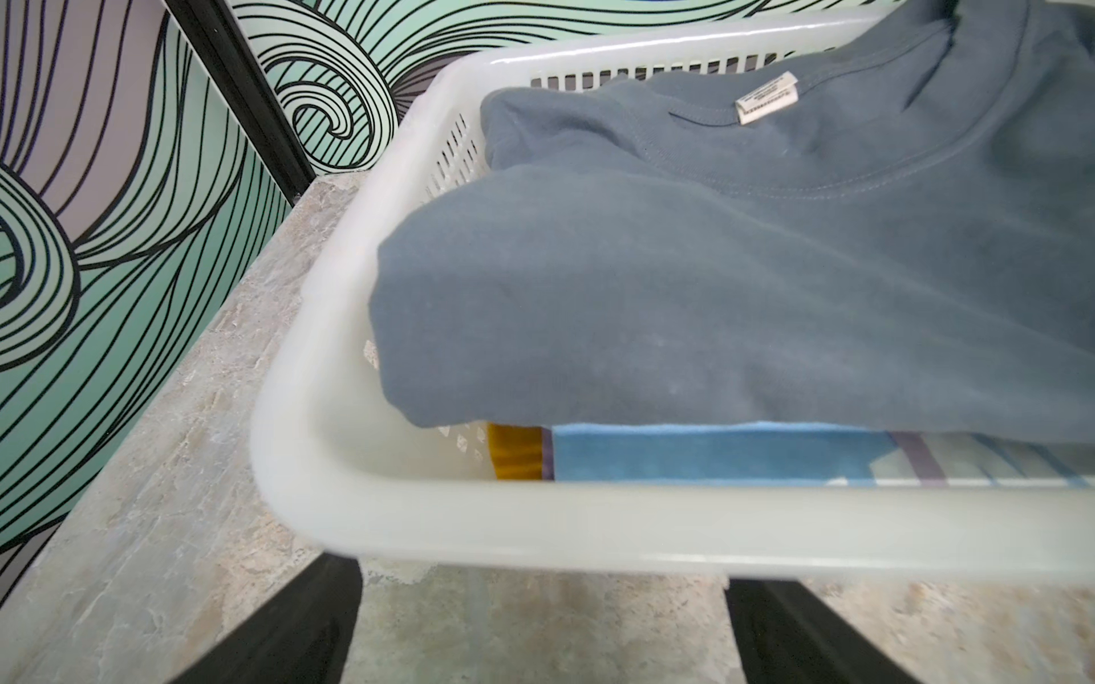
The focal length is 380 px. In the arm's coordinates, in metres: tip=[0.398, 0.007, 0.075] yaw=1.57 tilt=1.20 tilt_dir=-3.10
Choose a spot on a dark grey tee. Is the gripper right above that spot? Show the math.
Dark grey tee: at (710, 267)
Going straight down, the gripper lands at: (543, 560)
Gap right in the image: about 0.051 m
Gap up in the image: about 0.062 m
Image right, in the arm's axes = (cos(yaw), sin(yaw)) = (cos(1.57), sin(1.57)) = (0.001, 1.000)
Image up, in the arm's axes = (-sin(yaw), cos(yaw)) = (-1.000, 0.001)
Move = gap right * image right + gap up * image up = 0.051 * (0.001, 1.000) + 0.062 * (-1.000, 0.001) = (-0.062, 0.051) m
Goal = tip + move = (0.398, 0.007) + (-0.062, 0.051) = (0.336, 0.058) m
Length of the move = sqrt((-0.062)^2 + 0.051^2) = 0.080 m
Lined up (within 0.02 m)? 0.080 >= 0.02, so no
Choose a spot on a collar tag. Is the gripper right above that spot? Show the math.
Collar tag: at (767, 98)
Going straight down, the gripper lands at: (543, 560)
Gap right in the image: about 0.116 m
Gap up in the image: about 0.186 m
Image right, in the arm's axes = (cos(yaw), sin(yaw)) = (cos(1.57), sin(1.57)) = (0.001, 1.000)
Image up, in the arm's axes = (-sin(yaw), cos(yaw)) = (-1.000, 0.001)
Move = gap right * image right + gap up * image up = 0.116 * (0.001, 1.000) + 0.186 * (-1.000, 0.001) = (-0.186, 0.116) m
Goal = tip + move = (0.398, 0.007) + (-0.186, 0.116) = (0.212, 0.123) m
Length of the move = sqrt((-0.186)^2 + 0.116^2) = 0.219 m
Lined up (within 0.02 m)? 0.219 >= 0.02, so no
